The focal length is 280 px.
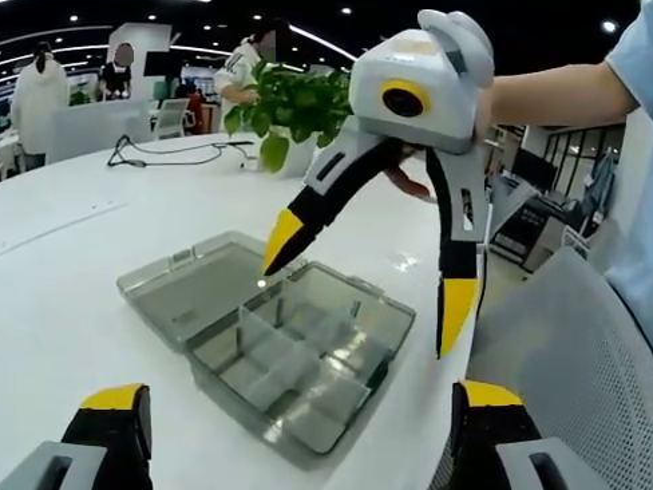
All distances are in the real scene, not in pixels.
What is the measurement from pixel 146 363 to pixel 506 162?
18.175 ft

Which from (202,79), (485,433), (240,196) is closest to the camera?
(485,433)

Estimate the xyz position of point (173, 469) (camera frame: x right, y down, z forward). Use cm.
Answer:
(-9.2, 14.0, 11.5)

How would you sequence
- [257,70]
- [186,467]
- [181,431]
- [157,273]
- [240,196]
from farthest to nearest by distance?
[257,70], [240,196], [157,273], [181,431], [186,467]

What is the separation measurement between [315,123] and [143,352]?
59.4 cm

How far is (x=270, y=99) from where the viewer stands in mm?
598

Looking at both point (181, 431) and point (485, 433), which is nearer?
point (485, 433)

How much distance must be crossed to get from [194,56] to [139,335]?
570.6 centimetres

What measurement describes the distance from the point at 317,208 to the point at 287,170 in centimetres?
52.1

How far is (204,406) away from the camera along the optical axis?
16.4 centimetres

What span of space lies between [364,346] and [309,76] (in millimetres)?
615

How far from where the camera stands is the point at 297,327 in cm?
25.9

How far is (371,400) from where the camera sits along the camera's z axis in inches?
7.95

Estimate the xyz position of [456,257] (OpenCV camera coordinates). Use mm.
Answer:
(78, 7, 156)

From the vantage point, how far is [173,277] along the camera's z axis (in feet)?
0.80

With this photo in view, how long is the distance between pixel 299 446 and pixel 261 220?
0.35 metres

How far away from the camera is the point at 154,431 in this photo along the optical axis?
132 millimetres

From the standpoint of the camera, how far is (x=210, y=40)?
13.011 ft

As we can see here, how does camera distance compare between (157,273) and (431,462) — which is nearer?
(431,462)

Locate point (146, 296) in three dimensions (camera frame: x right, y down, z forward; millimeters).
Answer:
(-158, 44, 210)

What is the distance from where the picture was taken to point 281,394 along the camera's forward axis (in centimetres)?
19.1

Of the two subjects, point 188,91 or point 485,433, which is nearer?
point 485,433

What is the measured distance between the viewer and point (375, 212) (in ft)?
1.95
